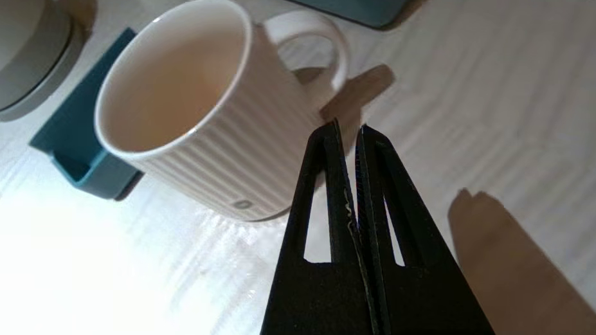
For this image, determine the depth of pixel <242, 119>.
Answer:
about 0.182 m
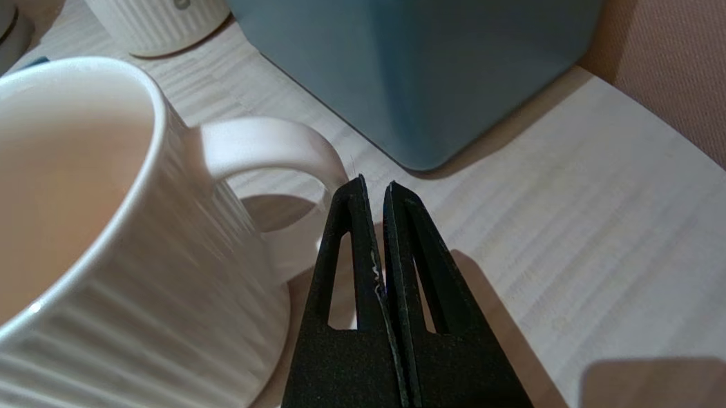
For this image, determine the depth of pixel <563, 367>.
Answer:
about 0.142 m
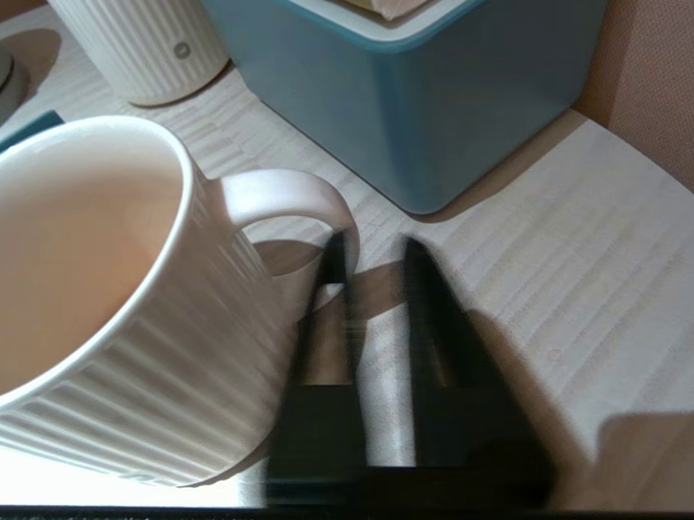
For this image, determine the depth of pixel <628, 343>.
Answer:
about 0.162 m
